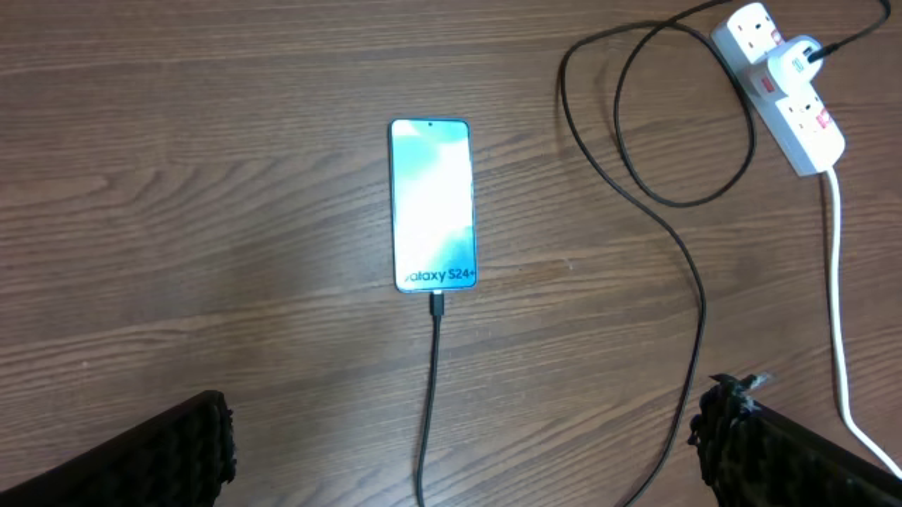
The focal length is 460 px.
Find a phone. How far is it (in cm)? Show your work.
Position in the image: (433, 210)
Edges: (429, 120), (436, 289)
Size in the image = √((436 - 429)² + (289 - 120)²) = 169 px
Real size ≈ 15.6 cm
Depth = focal length × real size / size in the image = 460 × 15.6 / 169 = 42.5 cm
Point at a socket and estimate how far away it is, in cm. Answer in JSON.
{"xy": [747, 35], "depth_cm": 49.7}
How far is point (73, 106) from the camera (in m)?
0.361
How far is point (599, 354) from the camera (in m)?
0.465
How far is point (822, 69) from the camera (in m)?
0.559
